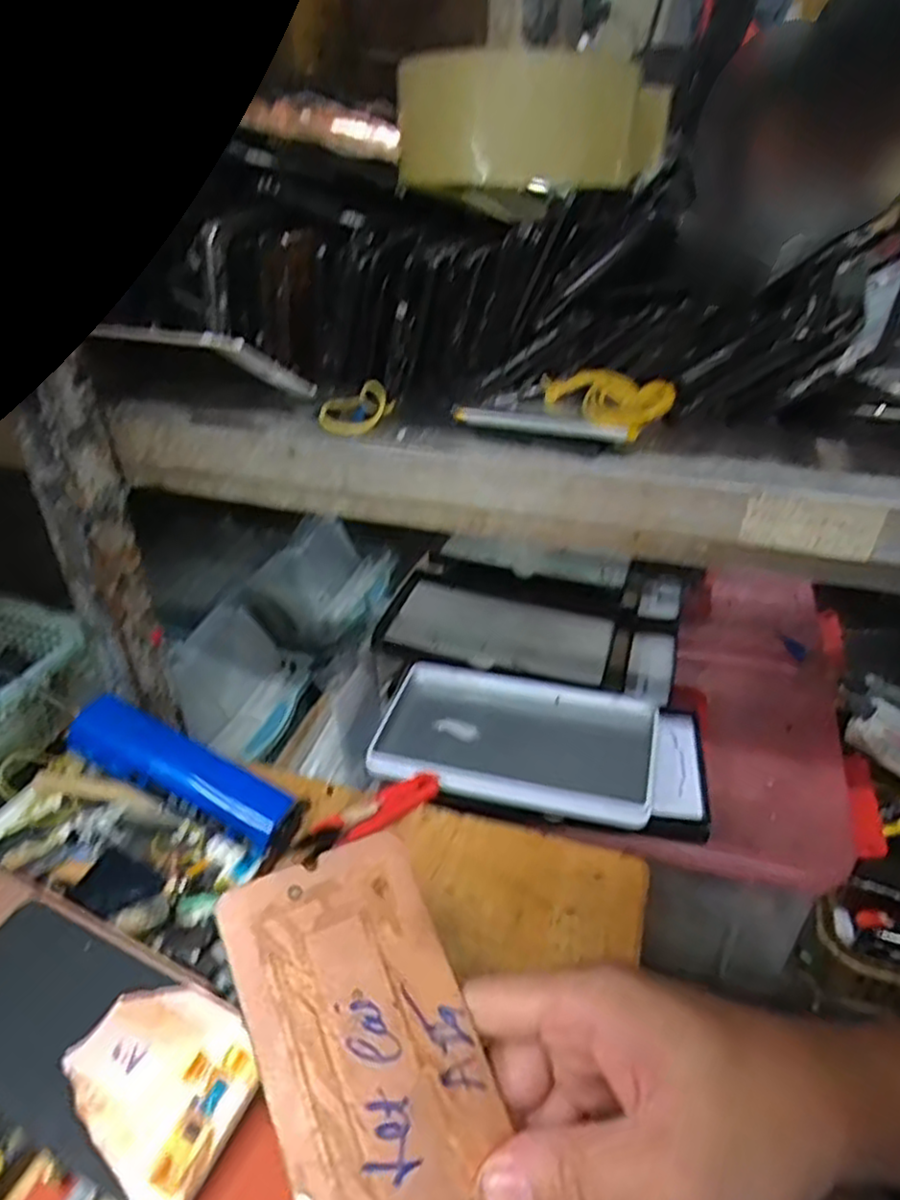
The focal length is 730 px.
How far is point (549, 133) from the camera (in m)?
0.323
